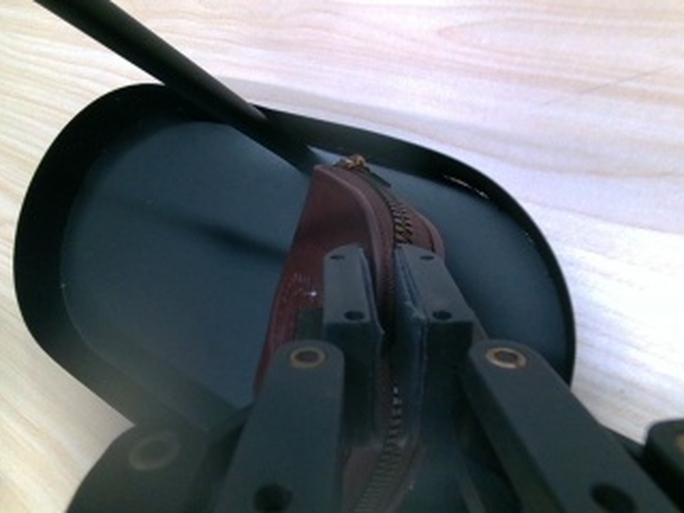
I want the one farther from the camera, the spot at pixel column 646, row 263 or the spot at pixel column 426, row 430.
I'd go with the spot at pixel column 646, row 263.

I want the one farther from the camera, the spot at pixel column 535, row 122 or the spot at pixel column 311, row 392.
I'd go with the spot at pixel column 535, row 122.

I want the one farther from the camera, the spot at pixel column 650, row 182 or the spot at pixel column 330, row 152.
I'd go with the spot at pixel column 330, row 152.

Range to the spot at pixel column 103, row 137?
27.9 cm.

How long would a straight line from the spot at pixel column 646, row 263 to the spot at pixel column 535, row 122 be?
Estimated: 6.9 cm.

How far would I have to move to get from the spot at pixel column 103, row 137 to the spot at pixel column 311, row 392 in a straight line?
Best guess: 27.2 cm.

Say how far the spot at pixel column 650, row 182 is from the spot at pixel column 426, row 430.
Close to 14.2 cm.

